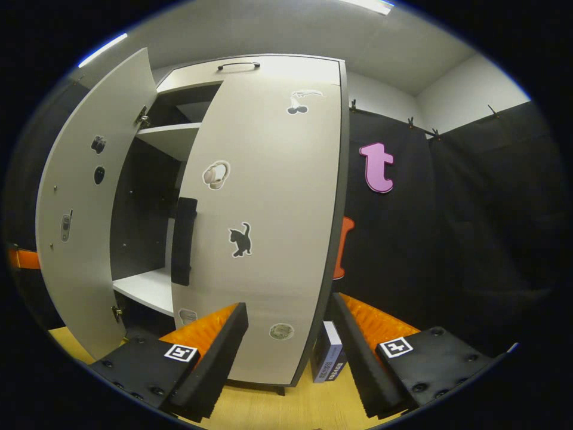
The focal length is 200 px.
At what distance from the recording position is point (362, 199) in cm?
77.0

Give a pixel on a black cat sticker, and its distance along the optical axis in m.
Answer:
(240, 240), 0.269 m

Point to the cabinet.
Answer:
(259, 66)

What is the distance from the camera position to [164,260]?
565mm

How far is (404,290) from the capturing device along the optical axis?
0.715m

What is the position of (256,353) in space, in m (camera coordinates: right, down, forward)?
(-0.053, 0.287, 0.259)

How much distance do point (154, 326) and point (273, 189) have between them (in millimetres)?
604

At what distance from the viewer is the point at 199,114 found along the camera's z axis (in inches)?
19.70

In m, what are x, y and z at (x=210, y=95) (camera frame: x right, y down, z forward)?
(-0.207, -0.377, 0.396)

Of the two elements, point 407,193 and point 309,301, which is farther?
point 407,193

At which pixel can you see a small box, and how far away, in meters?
(328,358), 0.373 meters

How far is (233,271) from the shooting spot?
10.44 inches

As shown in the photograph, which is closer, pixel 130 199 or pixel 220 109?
pixel 220 109

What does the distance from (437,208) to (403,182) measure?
249 millimetres

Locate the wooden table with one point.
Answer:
(283,411)

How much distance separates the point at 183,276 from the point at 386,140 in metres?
1.024

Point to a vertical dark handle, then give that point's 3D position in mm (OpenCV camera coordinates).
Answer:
[184, 241], at (-133, 39, 221)

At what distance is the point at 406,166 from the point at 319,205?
30.80 inches

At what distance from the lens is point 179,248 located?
0.219 metres

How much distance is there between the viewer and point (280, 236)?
0.275m

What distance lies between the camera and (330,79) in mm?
317

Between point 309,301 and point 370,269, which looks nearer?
point 309,301
